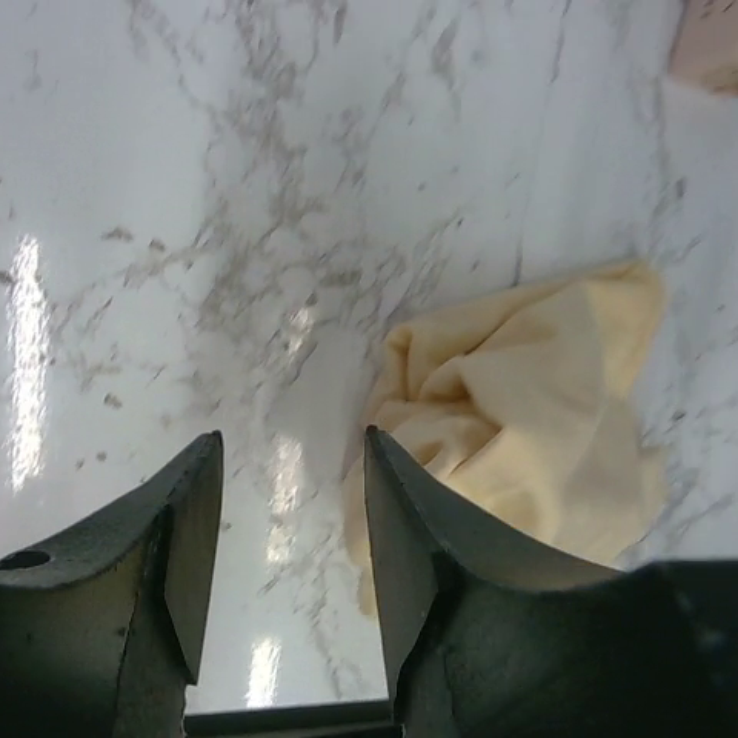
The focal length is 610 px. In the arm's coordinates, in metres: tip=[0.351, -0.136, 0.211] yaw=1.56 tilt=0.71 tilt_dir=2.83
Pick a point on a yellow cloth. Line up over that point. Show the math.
Yellow cloth: at (501, 388)
Spot straight below the gripper: (209, 332)
Offset right in the picture ≈ 0.116 m
Offset up in the picture ≈ -0.015 m
Picture right, in the arm's axes = (cos(yaw), sin(yaw)) = (cos(1.56), sin(1.56)) = (0.011, 1.000)
Picture up, in the arm's axes = (-sin(yaw), cos(yaw)) = (-1.000, 0.011)
Move = offset right × picture right + offset up × picture up = 0.116 × (0.011, 1.000) + (-0.015) × (-1.000, 0.011) = (0.016, 0.116) m
Goal = tip + move = (0.351, -0.136) + (0.016, 0.116) = (0.367, -0.020) m
Distance to move = √(0.016² + 0.116²) = 0.117 m
Lined up before the move (within 0.02 m)? 0.117 ≥ 0.02, so no
